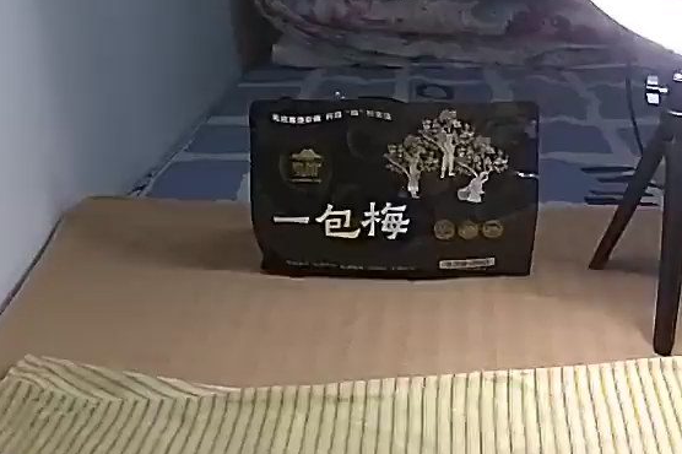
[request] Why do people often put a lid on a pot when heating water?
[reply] A lid traps heat, so the water boils faster.
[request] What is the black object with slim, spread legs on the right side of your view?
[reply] It looks like a small tripod stand.
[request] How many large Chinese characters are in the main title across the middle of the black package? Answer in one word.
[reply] Three
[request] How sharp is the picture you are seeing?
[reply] Slightly soft and grainy
[request] Along whichever side is longest, how long is the black snack bag near (395, 188) in mm?
[reply] That's around 237 millimeters.
[request] Could a parallel gripper set to 400 millimeters close around the black snack bag near (395, 188)? True or false?
[reply] true
